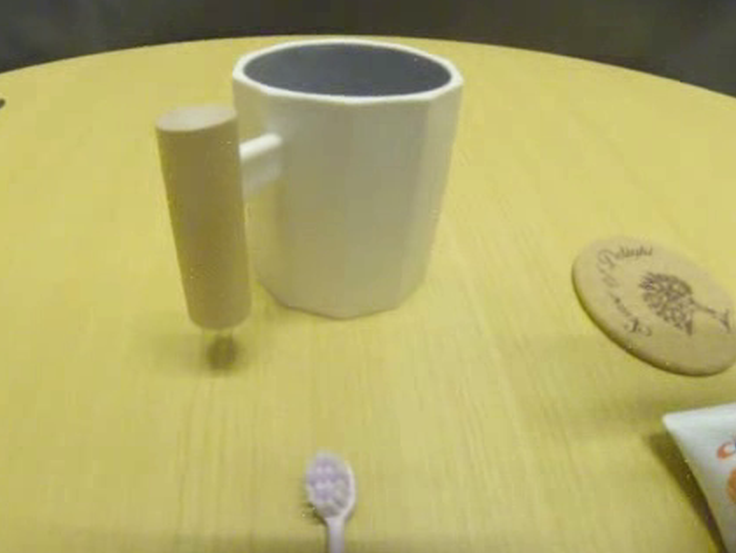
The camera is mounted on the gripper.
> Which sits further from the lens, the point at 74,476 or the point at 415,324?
the point at 415,324
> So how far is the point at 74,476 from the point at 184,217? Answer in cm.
about 11.4 centimetres
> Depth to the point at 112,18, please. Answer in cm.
about 62.0 centimetres
